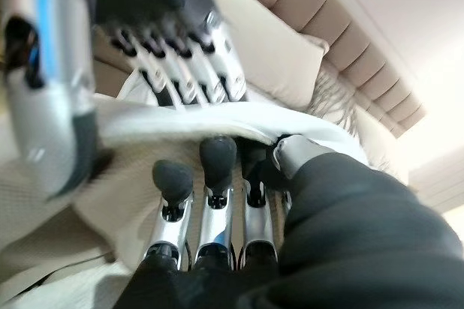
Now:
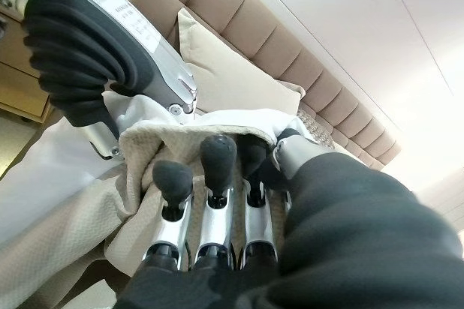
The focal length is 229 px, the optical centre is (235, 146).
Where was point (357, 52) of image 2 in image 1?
[392, 0]
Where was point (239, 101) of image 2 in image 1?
[257, 57]
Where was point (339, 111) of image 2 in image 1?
[364, 70]
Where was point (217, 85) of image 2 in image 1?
[234, 38]
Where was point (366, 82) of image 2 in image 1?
[398, 36]
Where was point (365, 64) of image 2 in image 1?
[399, 14]
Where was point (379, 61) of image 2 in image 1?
[415, 12]
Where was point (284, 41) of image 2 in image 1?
out of view
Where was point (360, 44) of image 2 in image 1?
out of view
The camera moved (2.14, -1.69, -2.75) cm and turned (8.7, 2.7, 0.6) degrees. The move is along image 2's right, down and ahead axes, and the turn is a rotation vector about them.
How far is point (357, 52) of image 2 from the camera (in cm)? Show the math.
Same point in image 1: (392, 0)
Lens distortion: small
Corrected for the turn = (392, 0) rotated by (-8.7, -2.7, -0.6) degrees = (364, 47)
Disparity in x = 364 - 357 = 7 px, too small to triangulate
Estimated depth ≈ 130.3 cm
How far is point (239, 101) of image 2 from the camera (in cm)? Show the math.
Same point in image 1: (257, 57)
Lens distortion: small
Corrected for the turn = (257, 57) rotated by (-8.7, -2.7, -0.6) degrees = (245, 95)
Disparity in x = 245 - 239 = 6 px, too small to triangulate
Estimated depth ≈ 88.2 cm
